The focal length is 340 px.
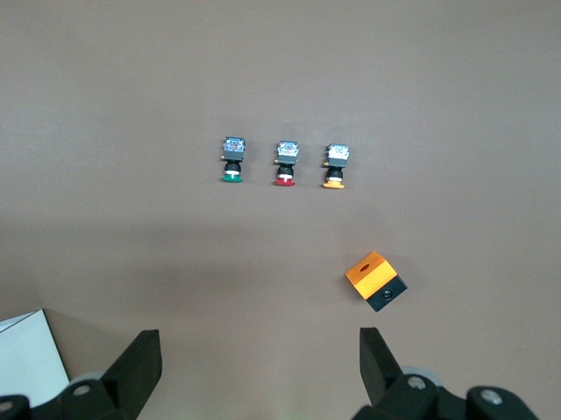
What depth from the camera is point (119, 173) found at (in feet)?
2.042

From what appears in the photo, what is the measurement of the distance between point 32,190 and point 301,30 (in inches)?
22.47

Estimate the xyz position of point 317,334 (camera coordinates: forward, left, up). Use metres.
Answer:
(0.669, -0.069, -0.244)

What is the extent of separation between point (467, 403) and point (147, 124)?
0.633 meters

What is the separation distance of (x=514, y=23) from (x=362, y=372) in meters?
0.717

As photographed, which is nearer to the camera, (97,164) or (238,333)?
(97,164)

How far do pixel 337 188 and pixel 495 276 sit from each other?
361mm

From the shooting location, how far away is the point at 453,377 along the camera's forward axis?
686 millimetres

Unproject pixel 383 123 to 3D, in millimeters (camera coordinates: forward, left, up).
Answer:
(622, -185, 161)

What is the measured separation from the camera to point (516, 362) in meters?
0.685

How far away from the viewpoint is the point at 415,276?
0.658 meters

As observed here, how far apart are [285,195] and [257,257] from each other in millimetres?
130

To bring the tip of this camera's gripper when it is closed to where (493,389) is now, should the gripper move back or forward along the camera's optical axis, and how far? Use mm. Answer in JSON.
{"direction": "back", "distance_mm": 64}

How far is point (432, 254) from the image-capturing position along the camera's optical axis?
653 millimetres

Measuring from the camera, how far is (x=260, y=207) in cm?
63.6

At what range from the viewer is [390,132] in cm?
62.4

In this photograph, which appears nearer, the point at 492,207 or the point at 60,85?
the point at 60,85

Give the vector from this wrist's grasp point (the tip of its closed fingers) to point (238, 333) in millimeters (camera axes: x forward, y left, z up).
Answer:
(501, 75, -181)

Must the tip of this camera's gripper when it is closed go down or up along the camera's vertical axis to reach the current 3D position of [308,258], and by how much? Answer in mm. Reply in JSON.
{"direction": "down", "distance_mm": 31}

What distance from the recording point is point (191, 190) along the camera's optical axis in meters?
0.629

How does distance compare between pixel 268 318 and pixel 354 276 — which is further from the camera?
pixel 268 318

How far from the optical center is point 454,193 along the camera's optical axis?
0.640 m

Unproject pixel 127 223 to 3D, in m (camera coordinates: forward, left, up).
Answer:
(0.634, 0.291, -0.023)

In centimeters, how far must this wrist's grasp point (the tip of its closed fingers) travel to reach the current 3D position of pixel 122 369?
6.5

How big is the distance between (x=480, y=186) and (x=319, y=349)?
17.46 inches
